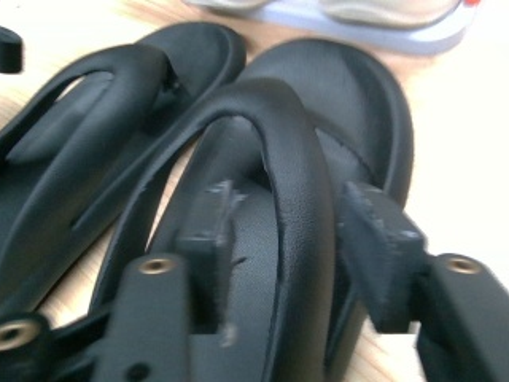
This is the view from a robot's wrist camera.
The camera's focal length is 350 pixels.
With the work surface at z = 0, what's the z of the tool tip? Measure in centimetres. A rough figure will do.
6
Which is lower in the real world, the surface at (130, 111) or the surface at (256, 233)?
surface at (256, 233)
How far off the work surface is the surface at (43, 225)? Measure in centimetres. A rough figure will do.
4
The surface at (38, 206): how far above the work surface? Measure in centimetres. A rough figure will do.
5
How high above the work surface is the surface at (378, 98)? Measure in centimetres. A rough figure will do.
2
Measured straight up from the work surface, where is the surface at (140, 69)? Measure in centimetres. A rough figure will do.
5
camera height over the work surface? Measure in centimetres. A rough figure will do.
17
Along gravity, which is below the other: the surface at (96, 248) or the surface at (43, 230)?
surface at (96, 248)
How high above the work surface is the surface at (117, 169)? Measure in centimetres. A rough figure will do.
3
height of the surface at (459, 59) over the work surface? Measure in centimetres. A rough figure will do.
0
